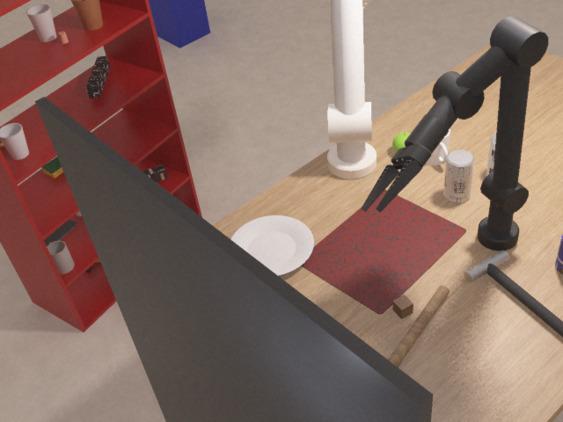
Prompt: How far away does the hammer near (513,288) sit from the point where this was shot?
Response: ~145 centimeters

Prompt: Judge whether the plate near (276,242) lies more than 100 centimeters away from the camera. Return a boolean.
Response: true

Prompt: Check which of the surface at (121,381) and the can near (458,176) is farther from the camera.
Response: the surface at (121,381)

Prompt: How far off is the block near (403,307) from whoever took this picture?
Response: ~143 centimeters

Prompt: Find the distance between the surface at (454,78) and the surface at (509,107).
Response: ~12 centimeters

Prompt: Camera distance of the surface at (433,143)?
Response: ~132 centimeters

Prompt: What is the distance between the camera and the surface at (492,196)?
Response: ~149 centimeters

